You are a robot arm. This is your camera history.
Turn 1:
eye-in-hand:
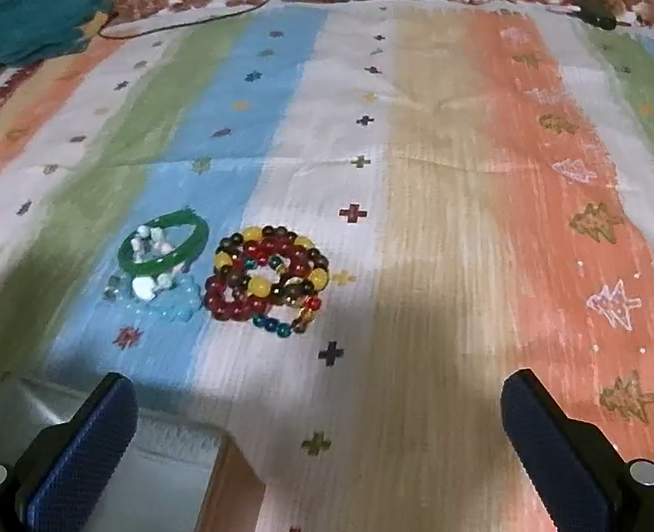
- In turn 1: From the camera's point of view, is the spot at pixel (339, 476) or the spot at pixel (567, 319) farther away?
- The spot at pixel (567, 319)
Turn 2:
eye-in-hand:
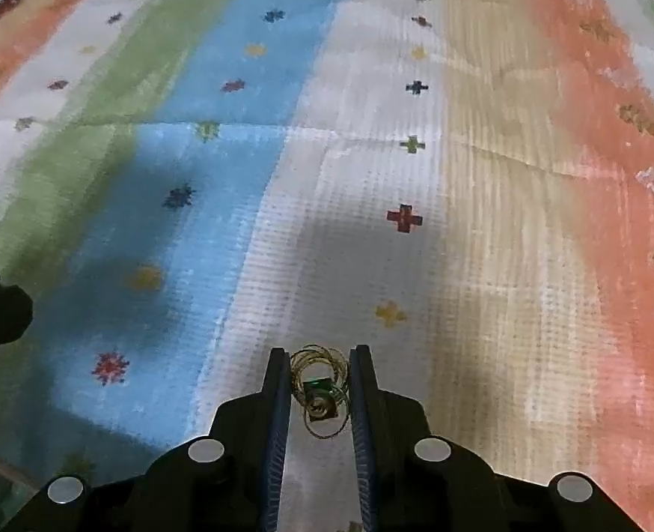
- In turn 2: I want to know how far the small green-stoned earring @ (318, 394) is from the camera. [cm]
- ~12 cm
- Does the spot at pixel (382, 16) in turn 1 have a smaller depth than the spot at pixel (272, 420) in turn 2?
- Nope
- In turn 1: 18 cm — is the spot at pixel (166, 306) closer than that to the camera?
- Nope
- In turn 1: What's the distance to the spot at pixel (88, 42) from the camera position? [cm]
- ~68 cm
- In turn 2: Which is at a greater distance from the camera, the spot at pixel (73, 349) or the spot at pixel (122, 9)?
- The spot at pixel (122, 9)
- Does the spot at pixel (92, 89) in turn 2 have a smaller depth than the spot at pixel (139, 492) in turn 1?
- Nope
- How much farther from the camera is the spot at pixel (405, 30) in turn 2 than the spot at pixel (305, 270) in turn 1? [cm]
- 6 cm
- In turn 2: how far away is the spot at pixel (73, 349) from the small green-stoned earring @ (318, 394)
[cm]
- ~18 cm
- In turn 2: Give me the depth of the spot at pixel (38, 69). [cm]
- ~38 cm
